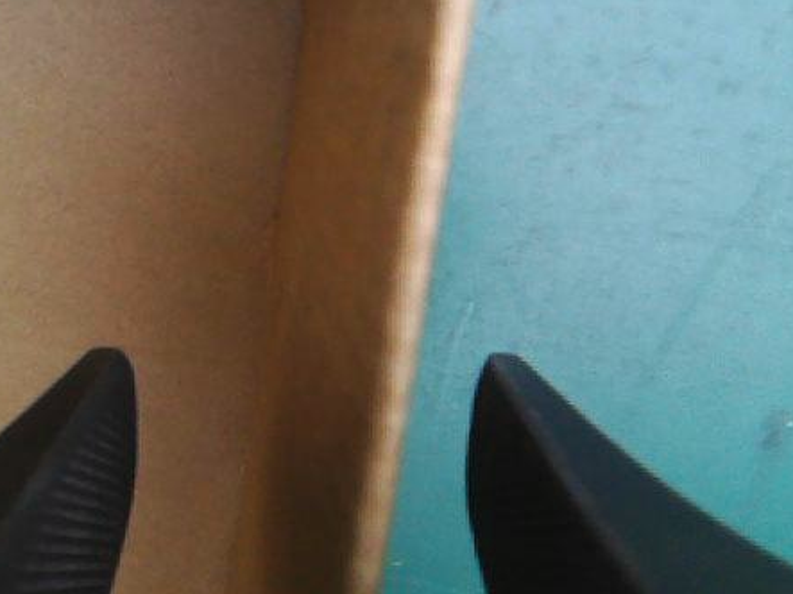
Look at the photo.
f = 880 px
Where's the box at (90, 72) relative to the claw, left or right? Left.
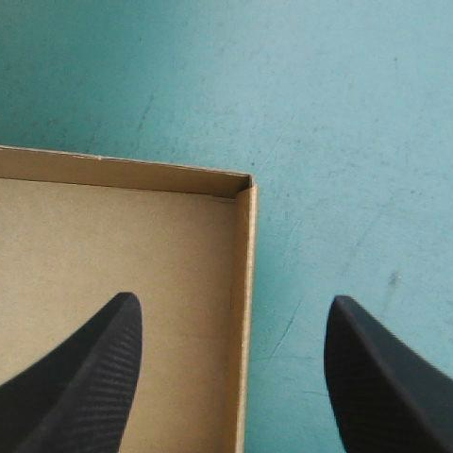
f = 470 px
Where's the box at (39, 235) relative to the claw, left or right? Left.
